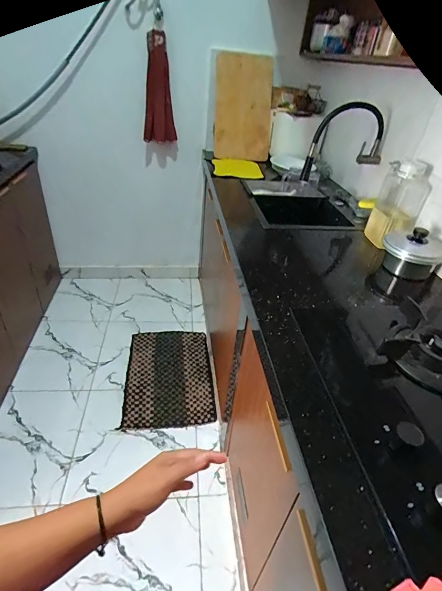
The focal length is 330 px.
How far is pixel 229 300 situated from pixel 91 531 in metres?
1.656

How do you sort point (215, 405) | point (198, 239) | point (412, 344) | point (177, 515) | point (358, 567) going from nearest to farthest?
point (358, 567), point (412, 344), point (177, 515), point (215, 405), point (198, 239)

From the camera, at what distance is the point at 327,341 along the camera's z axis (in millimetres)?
1332

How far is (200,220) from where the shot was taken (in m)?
2.048

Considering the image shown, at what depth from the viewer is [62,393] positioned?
153.0 centimetres

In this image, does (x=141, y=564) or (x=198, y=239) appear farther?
(x=198, y=239)

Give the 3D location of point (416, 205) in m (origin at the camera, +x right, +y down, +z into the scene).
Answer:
(0.589, -0.269, 0.995)

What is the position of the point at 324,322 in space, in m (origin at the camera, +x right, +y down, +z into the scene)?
(0.424, 0.110, 1.357)

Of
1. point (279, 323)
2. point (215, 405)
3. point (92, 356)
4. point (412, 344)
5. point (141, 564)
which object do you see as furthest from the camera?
point (92, 356)

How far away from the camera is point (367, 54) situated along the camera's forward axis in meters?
1.239

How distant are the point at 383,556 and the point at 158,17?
1843 millimetres

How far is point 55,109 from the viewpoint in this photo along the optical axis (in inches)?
62.94

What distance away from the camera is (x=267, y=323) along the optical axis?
73.4 centimetres

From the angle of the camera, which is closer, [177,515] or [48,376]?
[177,515]

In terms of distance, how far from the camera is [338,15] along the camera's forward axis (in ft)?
4.269

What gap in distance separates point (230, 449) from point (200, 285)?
4.045 feet

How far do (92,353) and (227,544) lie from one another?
3.527ft

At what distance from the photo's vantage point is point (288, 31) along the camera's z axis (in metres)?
1.458

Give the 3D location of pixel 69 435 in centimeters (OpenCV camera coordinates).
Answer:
(-63.0, 58.1, 137.6)

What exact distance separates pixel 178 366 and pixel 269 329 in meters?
1.134

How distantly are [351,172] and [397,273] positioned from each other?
76.5 cm

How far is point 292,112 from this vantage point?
153.9 centimetres

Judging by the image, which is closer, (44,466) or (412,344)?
(412,344)
